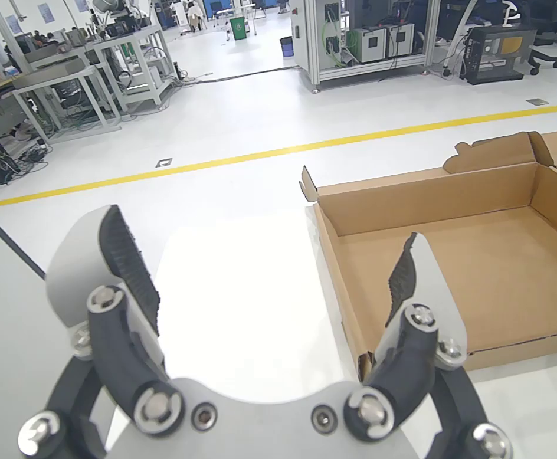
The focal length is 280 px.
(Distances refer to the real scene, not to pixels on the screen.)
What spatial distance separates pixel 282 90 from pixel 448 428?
336.3 cm

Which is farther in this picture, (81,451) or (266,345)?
(266,345)

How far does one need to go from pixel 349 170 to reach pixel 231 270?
1545 mm

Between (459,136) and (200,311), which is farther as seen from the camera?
(459,136)

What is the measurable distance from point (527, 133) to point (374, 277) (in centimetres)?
31.9

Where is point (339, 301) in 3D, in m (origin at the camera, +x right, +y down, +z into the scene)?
(0.057, 0.067, 0.271)

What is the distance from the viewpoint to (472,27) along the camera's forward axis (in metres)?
2.428

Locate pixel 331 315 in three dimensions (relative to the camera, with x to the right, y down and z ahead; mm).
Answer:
(63, 101, 338)

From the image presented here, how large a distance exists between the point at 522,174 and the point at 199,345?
482mm

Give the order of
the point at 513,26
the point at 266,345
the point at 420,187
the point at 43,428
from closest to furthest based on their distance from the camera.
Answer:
the point at 43,428 → the point at 266,345 → the point at 420,187 → the point at 513,26

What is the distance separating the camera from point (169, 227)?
1621 mm

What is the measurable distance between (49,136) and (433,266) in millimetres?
4358

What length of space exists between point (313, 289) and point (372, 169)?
1.565m

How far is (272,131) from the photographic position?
234.6 cm

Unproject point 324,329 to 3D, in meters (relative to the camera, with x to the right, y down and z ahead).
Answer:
(0.053, 0.114, 0.328)

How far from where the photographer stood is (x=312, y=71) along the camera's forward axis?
279.9 centimetres

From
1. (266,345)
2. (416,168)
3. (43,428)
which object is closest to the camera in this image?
(43,428)

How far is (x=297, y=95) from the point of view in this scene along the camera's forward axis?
9.331 feet

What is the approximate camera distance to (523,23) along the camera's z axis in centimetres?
239.2

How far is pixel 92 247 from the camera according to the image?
3.12 inches

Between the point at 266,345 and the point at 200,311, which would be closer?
the point at 266,345

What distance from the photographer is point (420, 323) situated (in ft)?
0.268

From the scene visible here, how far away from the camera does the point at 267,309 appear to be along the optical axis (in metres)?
0.354
